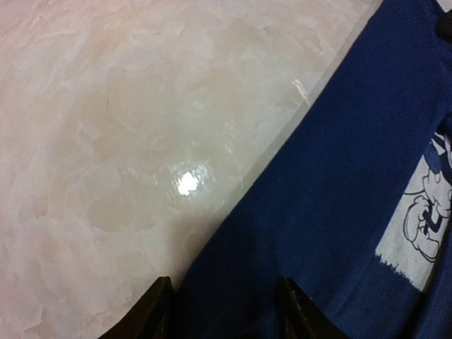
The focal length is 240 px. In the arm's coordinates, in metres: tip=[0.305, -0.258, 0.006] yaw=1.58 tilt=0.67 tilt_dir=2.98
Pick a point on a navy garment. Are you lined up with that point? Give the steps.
Navy garment: pixel (344, 215)
Where the gripper would land, going straight down: (223, 287)
Gap right in the picture ≈ 0.061 m
Gap up in the picture ≈ 0.031 m
Picture right, in the arm's axes = (cos(yaw), sin(yaw)) = (cos(1.58), sin(1.58)) = (-0.009, 1.000)
Picture up, in the arm's axes = (-sin(yaw), cos(yaw)) = (-1.000, -0.009)
Move = gap right × picture right + gap up × picture up = 0.061 × (-0.009, 1.000) + 0.031 × (-1.000, -0.009) = (-0.032, 0.061) m
Goal = tip + move = (0.305, -0.258) + (-0.032, 0.061) = (0.273, -0.197) m
Distance to move = √((-0.032)² + 0.061²) = 0.069 m
Lined up (within 0.02 m)? 0.069 ≥ 0.02, so no
